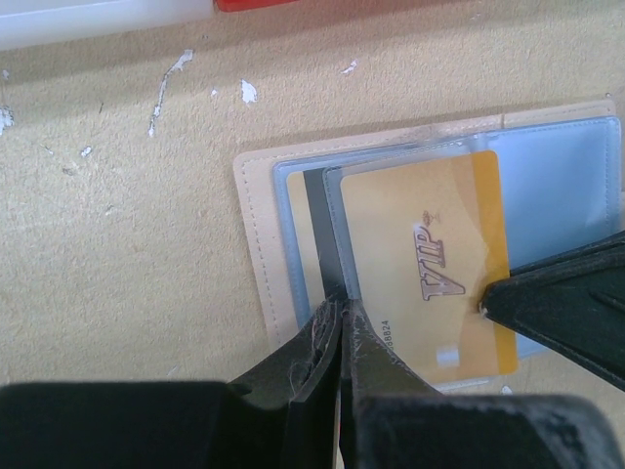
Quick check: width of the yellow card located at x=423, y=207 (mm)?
54
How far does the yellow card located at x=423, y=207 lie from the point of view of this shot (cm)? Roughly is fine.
15
